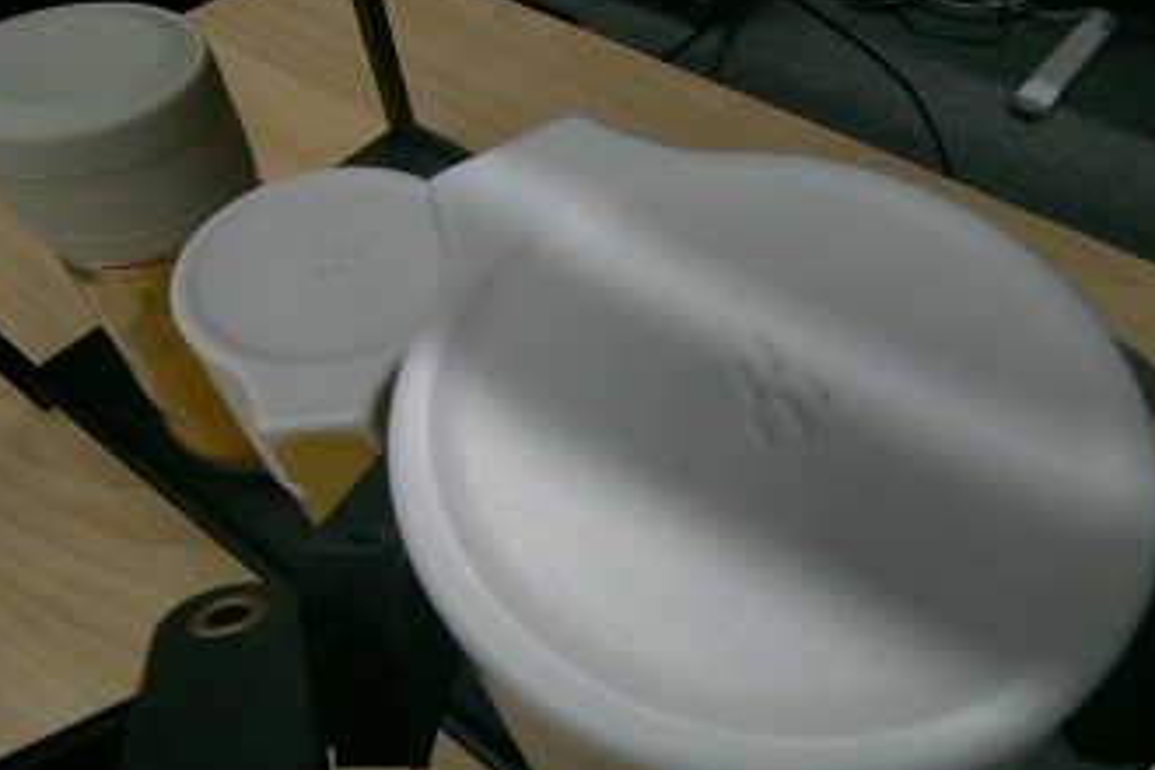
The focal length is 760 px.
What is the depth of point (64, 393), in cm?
27.9
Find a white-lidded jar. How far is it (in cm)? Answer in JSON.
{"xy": [78, 99], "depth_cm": 16.1}
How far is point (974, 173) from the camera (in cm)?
137.6
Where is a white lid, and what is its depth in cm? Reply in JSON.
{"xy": [309, 267], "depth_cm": 14.8}
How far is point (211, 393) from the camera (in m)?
0.23
